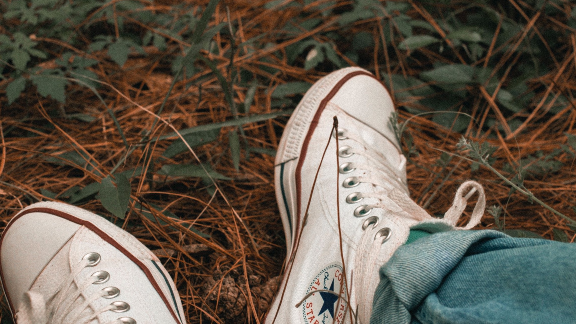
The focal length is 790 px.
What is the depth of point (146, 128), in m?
0.732
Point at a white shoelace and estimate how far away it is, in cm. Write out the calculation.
Position in the image: (395, 189)
Edge pixels: (339, 172), (481, 217)
Size in the image = sqrt((481 - 339)^2 + (217 - 172)^2) = 149 px
Real size: about 12.4 cm
Depth = focal length * real size / size in the image = 790 * 12.4 / 149 = 65.7 cm
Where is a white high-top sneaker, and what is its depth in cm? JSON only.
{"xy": [337, 241], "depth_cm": 63.4}
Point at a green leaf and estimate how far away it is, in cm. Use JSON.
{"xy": [208, 16], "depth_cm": 68.9}
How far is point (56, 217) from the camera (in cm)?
64.7
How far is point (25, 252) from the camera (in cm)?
63.2
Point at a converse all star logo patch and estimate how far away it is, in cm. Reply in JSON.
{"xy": [324, 302], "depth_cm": 61.7}
